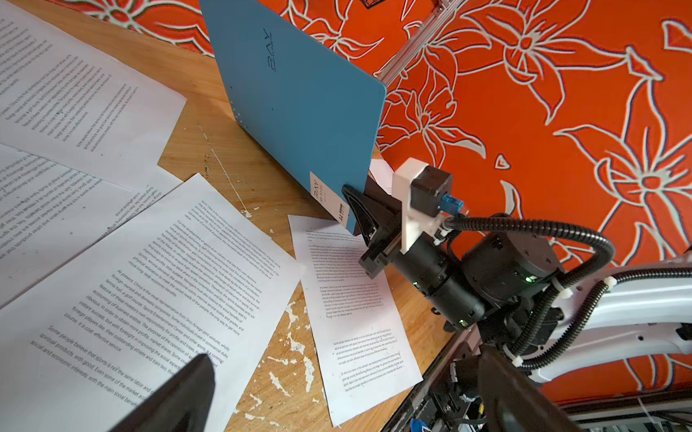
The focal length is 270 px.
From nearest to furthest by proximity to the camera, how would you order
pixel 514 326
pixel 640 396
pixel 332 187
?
1. pixel 514 326
2. pixel 332 187
3. pixel 640 396

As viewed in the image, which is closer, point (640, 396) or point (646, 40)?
point (646, 40)

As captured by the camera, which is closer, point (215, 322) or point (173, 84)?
point (215, 322)

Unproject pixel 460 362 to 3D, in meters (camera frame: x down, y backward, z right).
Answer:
(0.269, -0.544, 0.226)

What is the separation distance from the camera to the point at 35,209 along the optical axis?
10.44 inches

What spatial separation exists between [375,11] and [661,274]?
743 mm

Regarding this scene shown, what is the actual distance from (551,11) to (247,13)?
0.744 metres

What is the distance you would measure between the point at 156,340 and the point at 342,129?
27.8 cm

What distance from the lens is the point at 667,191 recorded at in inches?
22.07

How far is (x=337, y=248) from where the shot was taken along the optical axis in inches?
20.45

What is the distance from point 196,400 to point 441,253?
0.267 m

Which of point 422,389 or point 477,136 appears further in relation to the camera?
point 477,136

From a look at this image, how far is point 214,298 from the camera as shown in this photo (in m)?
0.332

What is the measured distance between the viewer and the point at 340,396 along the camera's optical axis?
1.230 feet

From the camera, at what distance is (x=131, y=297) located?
0.920 ft

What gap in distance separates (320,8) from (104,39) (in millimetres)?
431

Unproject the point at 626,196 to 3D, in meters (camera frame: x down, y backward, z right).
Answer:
(-0.041, -0.601, 0.617)

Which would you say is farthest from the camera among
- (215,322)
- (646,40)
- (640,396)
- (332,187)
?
(640,396)

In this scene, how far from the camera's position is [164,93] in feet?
1.439

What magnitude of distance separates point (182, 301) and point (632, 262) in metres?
0.871

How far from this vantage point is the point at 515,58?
0.704 metres

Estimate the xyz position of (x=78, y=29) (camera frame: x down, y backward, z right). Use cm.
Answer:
(-25.8, -39.6, -39.7)

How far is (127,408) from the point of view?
0.240 metres
